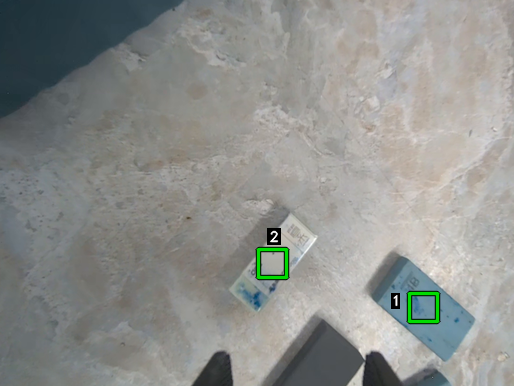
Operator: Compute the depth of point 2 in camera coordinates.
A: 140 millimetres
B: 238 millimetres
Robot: A: 140 millimetres
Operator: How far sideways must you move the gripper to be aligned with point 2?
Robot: left by 12 millimetres
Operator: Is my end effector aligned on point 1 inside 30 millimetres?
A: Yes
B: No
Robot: B: No
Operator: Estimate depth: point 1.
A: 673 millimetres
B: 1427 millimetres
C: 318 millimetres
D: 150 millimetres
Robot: D: 150 millimetres
